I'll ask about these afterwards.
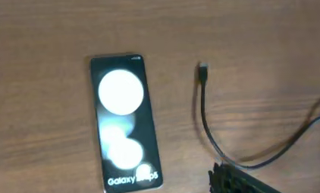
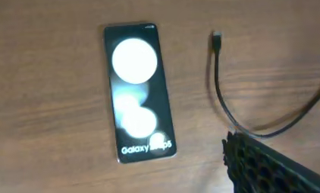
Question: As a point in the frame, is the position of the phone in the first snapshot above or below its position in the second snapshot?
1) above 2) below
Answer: 2) below

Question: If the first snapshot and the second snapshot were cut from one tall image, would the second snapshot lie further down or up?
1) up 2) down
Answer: 2) down

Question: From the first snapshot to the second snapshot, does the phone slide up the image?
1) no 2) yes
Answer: 2) yes

